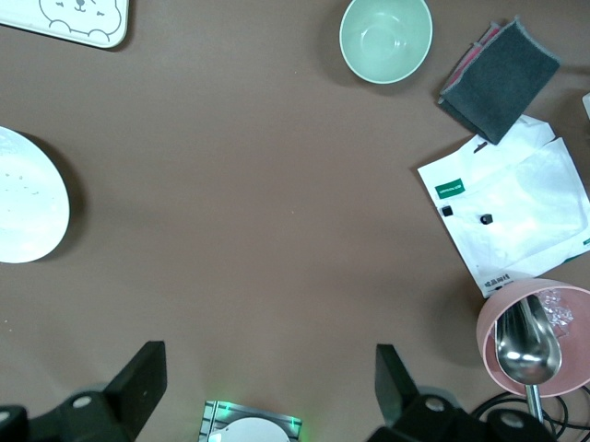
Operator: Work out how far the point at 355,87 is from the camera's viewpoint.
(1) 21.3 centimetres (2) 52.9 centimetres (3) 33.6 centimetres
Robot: (2)
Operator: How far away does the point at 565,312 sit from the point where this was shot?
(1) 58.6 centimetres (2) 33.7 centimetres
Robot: (1)
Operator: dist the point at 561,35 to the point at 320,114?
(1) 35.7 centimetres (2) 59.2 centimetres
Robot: (1)
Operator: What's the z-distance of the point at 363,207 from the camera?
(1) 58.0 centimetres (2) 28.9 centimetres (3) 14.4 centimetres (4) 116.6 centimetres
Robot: (1)
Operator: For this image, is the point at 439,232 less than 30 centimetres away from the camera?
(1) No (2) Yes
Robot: (1)
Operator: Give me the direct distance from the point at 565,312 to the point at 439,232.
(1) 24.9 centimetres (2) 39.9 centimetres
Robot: (1)
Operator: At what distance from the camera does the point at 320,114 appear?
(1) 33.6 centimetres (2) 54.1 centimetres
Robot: (2)
